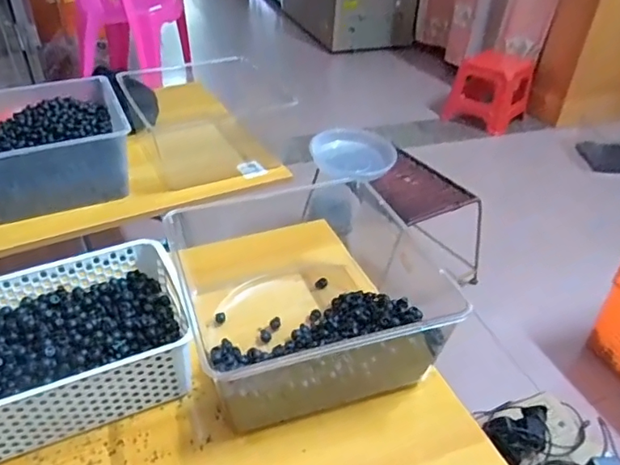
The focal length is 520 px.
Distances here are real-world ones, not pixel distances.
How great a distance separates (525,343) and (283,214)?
751 millimetres

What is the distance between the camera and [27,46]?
2.455 metres

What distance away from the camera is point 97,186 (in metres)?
0.950

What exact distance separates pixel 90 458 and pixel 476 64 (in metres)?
2.286

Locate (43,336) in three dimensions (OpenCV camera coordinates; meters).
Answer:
(-0.317, 0.124, 0.591)

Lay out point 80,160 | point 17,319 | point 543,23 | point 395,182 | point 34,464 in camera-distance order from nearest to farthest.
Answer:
point 34,464 < point 17,319 < point 80,160 < point 395,182 < point 543,23

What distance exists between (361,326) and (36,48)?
249.8 centimetres

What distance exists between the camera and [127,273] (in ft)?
2.285

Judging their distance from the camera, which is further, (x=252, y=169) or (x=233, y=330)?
(x=252, y=169)

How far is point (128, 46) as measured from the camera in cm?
253.0

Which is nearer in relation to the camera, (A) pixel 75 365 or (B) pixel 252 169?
(A) pixel 75 365

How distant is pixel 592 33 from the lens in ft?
7.739

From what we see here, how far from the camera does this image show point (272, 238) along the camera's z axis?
856mm

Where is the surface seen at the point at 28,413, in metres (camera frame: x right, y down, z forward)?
(-0.293, 0.188, 0.512)

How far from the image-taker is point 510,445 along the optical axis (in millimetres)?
841

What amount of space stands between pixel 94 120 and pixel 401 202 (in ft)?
2.718

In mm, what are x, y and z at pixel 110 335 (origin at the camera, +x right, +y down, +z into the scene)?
(-238, 122, 597)

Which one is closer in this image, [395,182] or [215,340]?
[215,340]

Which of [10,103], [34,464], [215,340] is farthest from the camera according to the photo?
[10,103]

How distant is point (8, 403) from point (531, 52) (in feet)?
7.708

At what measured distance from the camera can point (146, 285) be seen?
68.3 cm

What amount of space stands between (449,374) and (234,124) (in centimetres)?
86.7

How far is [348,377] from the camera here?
0.582 m
